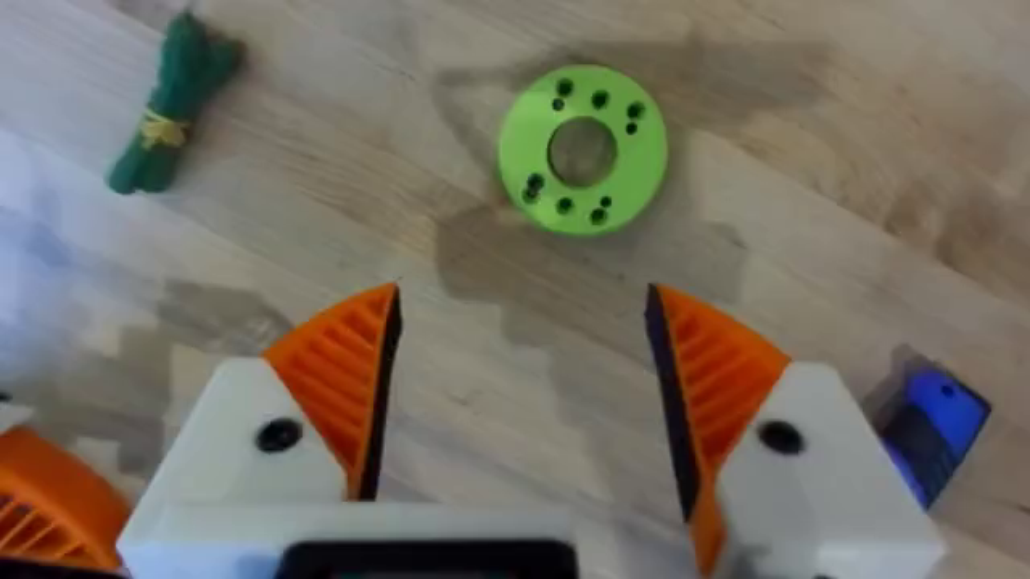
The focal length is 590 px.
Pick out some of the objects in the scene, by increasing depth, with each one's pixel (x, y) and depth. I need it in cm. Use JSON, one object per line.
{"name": "green plastic ring", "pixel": [612, 97], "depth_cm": 30.1}
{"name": "green string bundle", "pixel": [197, 61], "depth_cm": 30.3}
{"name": "blue and black device", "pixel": [939, 418], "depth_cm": 32.9}

